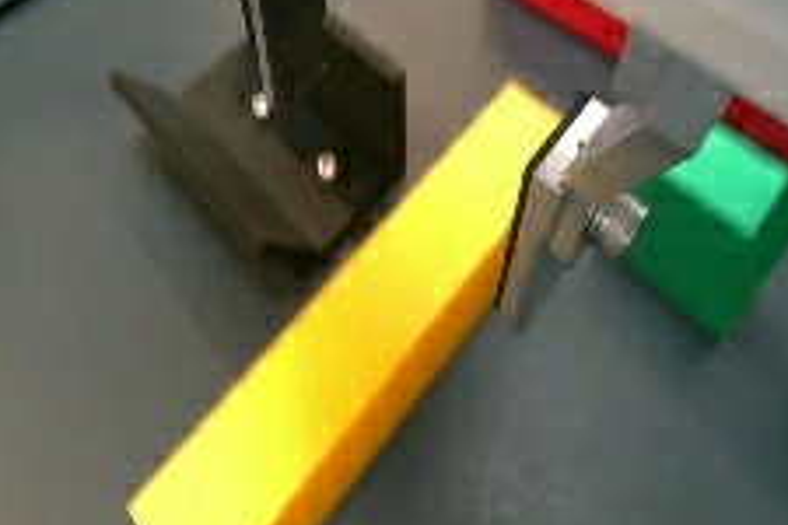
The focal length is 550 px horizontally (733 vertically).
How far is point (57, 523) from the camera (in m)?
0.211
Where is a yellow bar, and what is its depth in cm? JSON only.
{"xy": [239, 498], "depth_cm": 17.3}
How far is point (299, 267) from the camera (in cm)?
25.4
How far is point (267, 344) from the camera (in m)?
0.238
